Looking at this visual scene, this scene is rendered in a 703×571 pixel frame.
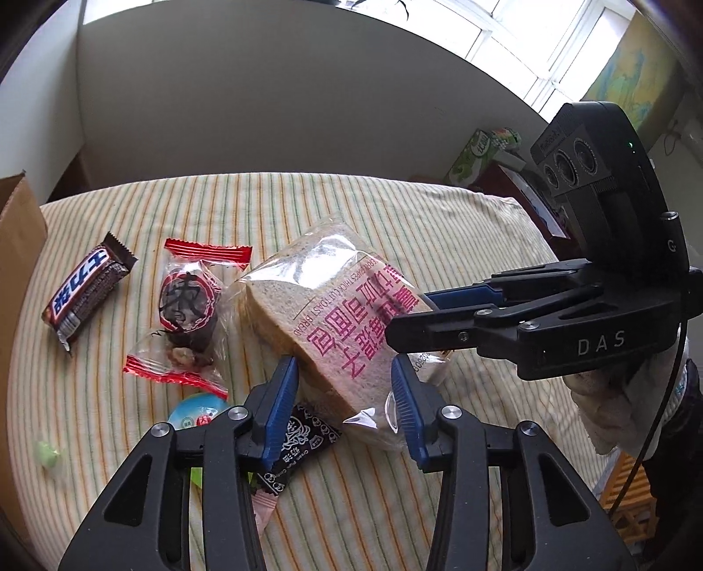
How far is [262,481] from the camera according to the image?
10.1 centimetres

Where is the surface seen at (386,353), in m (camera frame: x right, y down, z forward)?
(0.019, 0.029, 0.125)

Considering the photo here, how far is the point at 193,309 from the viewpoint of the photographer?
11.3cm

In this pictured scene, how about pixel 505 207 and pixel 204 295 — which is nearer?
pixel 204 295

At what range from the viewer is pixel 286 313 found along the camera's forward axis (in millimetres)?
115

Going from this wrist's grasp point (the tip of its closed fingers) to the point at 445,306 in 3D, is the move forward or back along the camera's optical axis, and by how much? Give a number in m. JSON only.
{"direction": "forward", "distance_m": 0.027}

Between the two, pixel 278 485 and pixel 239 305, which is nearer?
pixel 278 485

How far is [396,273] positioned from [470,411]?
0.354 feet

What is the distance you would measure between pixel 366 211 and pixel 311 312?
0.141 meters

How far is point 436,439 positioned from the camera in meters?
0.069

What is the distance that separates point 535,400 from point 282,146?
2.280ft

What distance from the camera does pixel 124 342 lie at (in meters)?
0.112

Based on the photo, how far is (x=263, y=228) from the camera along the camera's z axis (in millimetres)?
183

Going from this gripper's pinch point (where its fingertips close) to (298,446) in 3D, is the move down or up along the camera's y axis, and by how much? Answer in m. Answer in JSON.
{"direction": "down", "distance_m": 0.039}

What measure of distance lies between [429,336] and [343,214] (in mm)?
137

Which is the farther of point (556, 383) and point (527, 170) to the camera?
point (527, 170)

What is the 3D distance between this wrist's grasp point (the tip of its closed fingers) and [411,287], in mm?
54

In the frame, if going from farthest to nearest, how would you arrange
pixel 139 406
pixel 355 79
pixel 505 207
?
pixel 355 79
pixel 505 207
pixel 139 406

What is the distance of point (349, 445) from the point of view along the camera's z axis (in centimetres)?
12.7

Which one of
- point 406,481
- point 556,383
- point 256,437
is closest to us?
point 256,437

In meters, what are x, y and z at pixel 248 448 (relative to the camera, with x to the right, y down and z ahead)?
(-0.028, 0.045, 0.064)

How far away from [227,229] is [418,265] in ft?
0.486

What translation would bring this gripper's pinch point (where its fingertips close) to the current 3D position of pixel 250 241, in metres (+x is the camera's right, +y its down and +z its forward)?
(-0.065, -0.069, 0.043)

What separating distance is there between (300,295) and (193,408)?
0.238 feet

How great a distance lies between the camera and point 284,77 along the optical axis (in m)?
0.432

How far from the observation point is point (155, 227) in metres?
0.153

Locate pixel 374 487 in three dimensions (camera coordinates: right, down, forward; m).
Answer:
(0.015, 0.104, 0.115)
